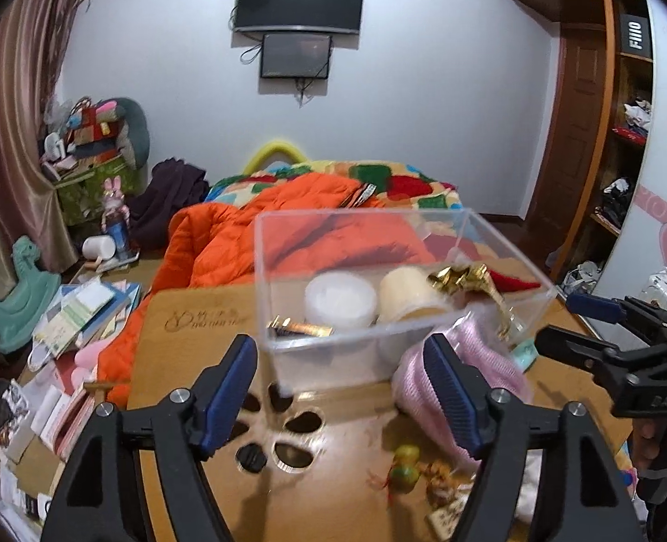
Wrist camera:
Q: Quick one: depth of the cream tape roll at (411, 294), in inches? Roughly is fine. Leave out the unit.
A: 8
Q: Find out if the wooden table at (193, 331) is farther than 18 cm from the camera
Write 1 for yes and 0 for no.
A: 1
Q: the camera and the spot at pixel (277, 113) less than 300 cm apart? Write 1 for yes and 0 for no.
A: 1
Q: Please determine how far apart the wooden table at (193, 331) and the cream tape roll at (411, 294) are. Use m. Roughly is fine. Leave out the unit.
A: 0.19
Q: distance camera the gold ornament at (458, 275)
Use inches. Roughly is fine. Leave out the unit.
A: 8
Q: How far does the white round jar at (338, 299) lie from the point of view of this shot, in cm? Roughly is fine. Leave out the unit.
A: 24
